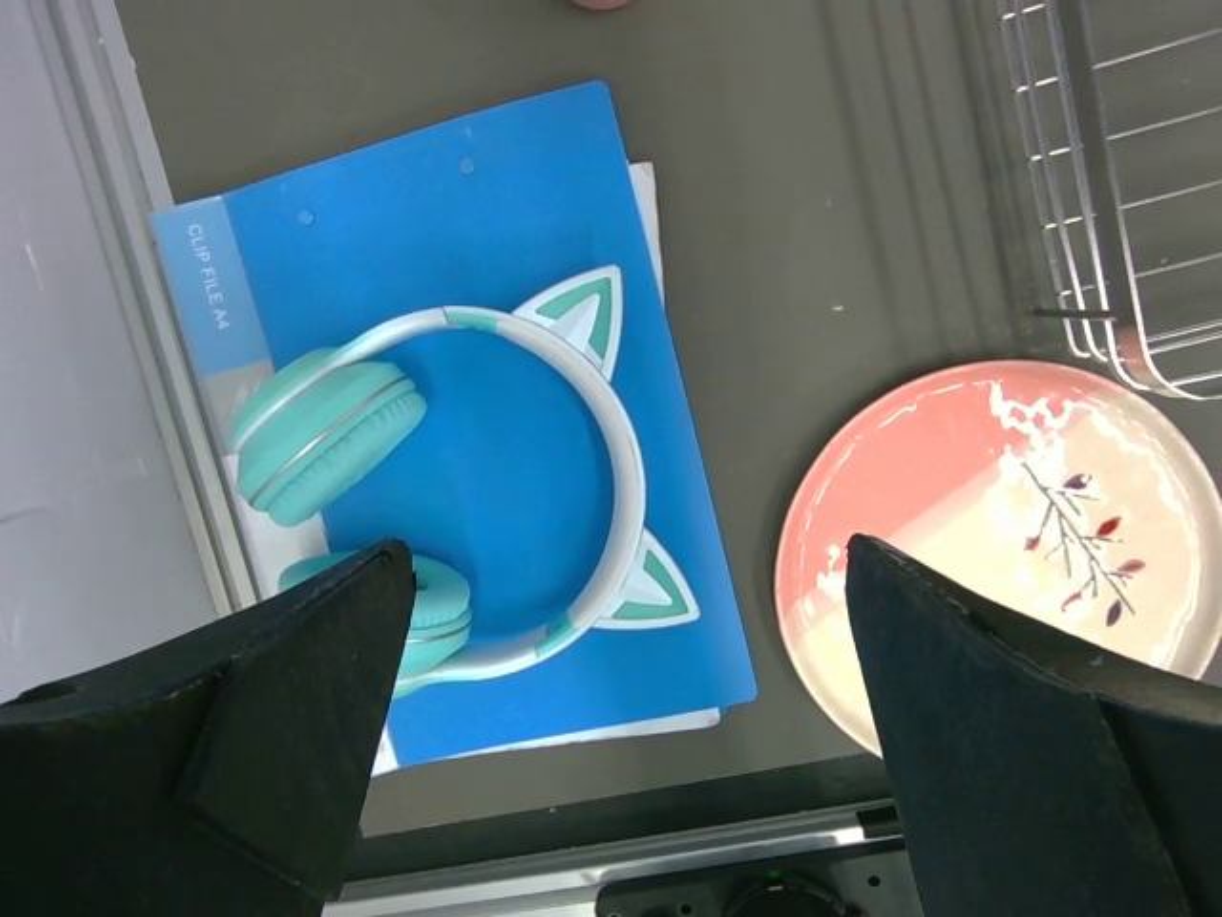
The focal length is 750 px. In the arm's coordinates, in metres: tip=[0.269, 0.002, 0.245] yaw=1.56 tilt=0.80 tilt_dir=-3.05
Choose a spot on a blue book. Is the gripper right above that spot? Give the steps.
Blue book: pixel (503, 201)
Where the gripper would land: (676, 462)
Error right in the image ≈ -0.083 m
Error up in the image ≈ 0.127 m
Image right, in the arm's axes = (cos(yaw), sin(yaw)) = (cos(1.56), sin(1.56)) = (0.011, 1.000)
Image up, in the arm's axes = (-sin(yaw), cos(yaw)) = (-1.000, 0.011)
Move = error right · image right + error up · image up = -0.083 · (0.011, 1.000) + 0.127 · (-1.000, 0.011) = (-0.128, -0.082) m
Goal = tip + move = (0.269, 0.002) + (-0.128, -0.082) = (0.141, -0.080) m
Length of the move = √((-0.128)² + (-0.082)²) = 0.152 m
Lined up (within 0.02 m)? 0.152 ≥ 0.02, so no
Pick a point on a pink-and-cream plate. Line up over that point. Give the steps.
Pink-and-cream plate: pixel (1028, 478)
Where the gripper would land: (676, 462)
Error right in the image ≈ 0.167 m
Error up in the image ≈ -0.006 m
Image right, in the arm's axes = (cos(yaw), sin(yaw)) = (cos(1.56), sin(1.56)) = (0.011, 1.000)
Image up, in the arm's axes = (-sin(yaw), cos(yaw)) = (-1.000, 0.011)
Move = error right · image right + error up · image up = 0.167 · (0.011, 1.000) + (-0.006) · (-1.000, 0.011) = (0.008, 0.167) m
Goal = tip + move = (0.269, 0.002) + (0.008, 0.167) = (0.277, 0.169) m
Length of the move = √(0.008² + 0.167²) = 0.167 m
Lined up to begin with (within 0.02 m)? 0.167 ≥ 0.02, so no
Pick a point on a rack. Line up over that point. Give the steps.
Rack: pixel (1117, 94)
Where the gripper would land: (676, 462)
Error right in the image ≈ 0.199 m
Error up in the image ≈ 0.169 m
Image right, in the arm's axes = (cos(yaw), sin(yaw)) = (cos(1.56), sin(1.56)) = (0.011, 1.000)
Image up, in the arm's axes = (-sin(yaw), cos(yaw)) = (-1.000, 0.011)
Move = error right · image right + error up · image up = 0.199 · (0.011, 1.000) + 0.169 · (-1.000, 0.011) = (-0.167, 0.201) m
Goal = tip + move = (0.269, 0.002) + (-0.167, 0.201) = (0.102, 0.203) m
Length of the move = √((-0.167)² + 0.201²) = 0.261 m
Lined up to begin with (within 0.02 m)? 0.261 ≥ 0.02, so no
